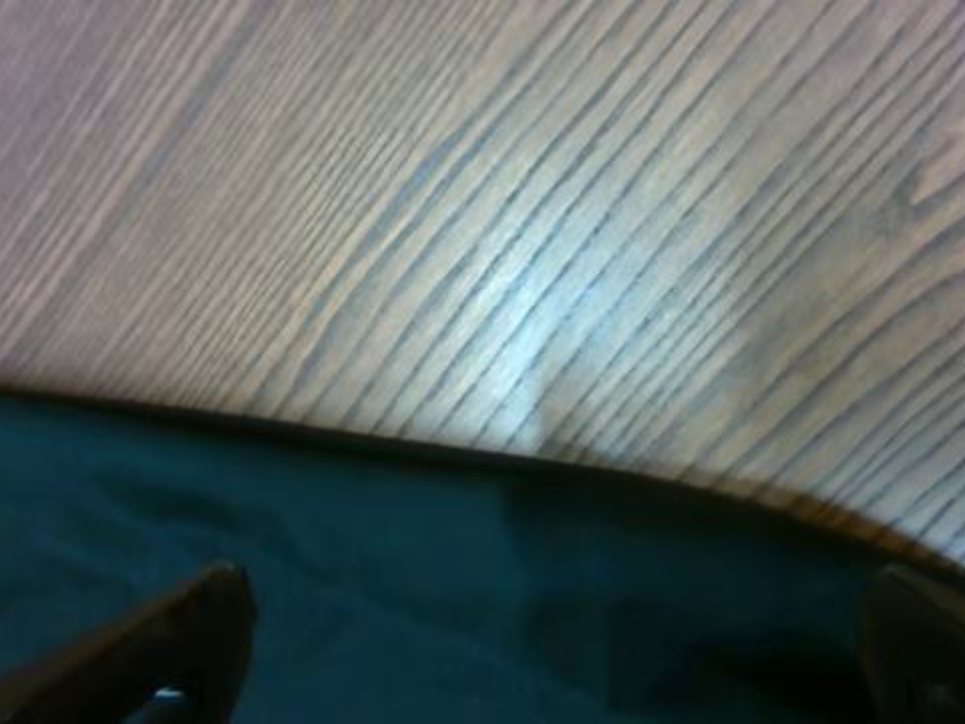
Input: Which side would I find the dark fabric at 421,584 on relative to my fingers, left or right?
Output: Pretty sure it's left.
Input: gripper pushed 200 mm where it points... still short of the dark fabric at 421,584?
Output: No
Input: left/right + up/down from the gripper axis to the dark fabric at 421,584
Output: You'd move 47 mm left and 93 mm down.
